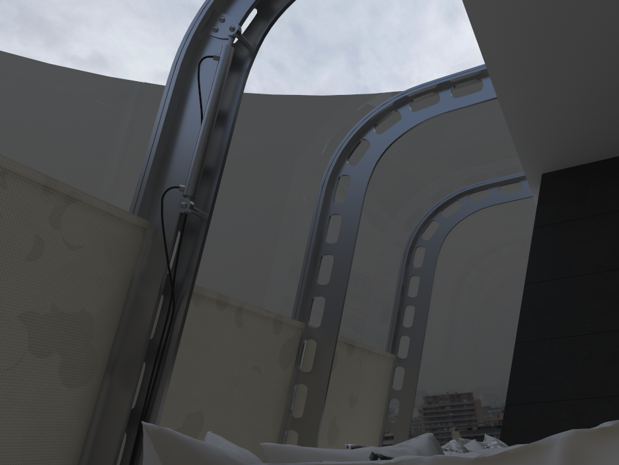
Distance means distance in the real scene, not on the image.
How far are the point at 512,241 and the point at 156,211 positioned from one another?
12.4 feet

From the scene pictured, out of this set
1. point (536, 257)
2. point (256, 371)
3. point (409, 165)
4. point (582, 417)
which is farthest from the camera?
point (409, 165)

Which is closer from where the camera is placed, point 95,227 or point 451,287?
point 95,227

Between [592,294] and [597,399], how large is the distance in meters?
0.74

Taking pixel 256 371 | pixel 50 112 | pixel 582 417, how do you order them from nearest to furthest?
pixel 50 112 < pixel 256 371 < pixel 582 417

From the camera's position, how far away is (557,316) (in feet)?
14.0

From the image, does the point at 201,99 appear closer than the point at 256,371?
Yes

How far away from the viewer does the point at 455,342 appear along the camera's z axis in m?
5.36

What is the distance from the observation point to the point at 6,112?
81.7 inches

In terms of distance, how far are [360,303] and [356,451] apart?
11.1 feet

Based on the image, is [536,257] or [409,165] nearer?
[536,257]

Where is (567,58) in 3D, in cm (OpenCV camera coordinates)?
(145, -98, 324)

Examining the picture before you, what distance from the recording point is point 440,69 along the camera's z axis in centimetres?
385

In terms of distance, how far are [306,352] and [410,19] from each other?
2233mm

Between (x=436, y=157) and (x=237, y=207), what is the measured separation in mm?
2315

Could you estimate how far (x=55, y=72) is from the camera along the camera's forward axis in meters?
2.23

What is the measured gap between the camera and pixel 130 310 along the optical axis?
2530 mm

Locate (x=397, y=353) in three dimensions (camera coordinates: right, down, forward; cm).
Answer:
(84, 116, 554)

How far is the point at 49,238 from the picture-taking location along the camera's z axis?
2179 millimetres

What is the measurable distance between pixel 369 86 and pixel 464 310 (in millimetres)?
2509

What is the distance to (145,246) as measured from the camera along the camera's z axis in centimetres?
260

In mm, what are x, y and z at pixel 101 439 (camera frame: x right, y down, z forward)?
(-851, 846, 2392)

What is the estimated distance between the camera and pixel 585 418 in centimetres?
399
